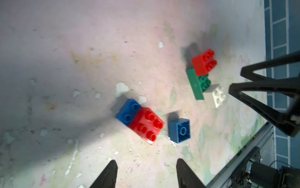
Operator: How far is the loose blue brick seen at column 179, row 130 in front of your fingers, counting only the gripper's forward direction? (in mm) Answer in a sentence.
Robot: The remaining forward travel before the fingers are even with the loose blue brick seen at column 179, row 130 is 70 millimetres.
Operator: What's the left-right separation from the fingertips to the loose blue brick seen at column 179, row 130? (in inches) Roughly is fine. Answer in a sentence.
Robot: The lateral offset of the loose blue brick seen at column 179, row 130 from the gripper fingertips is 2 inches to the right.
